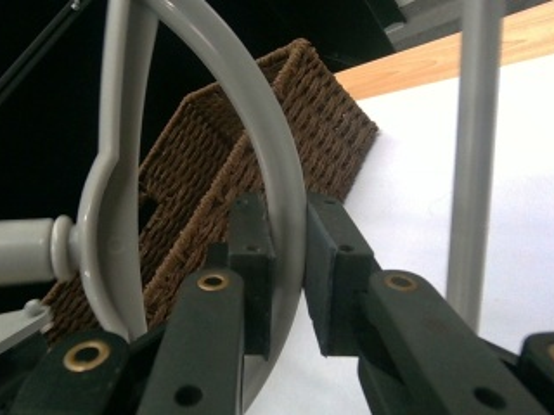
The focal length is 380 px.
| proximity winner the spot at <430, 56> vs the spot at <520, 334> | The spot at <520, 334> |
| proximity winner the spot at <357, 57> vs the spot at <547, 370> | The spot at <547, 370> |
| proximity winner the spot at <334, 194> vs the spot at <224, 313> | The spot at <224, 313> |
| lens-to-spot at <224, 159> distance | 55.8 cm |
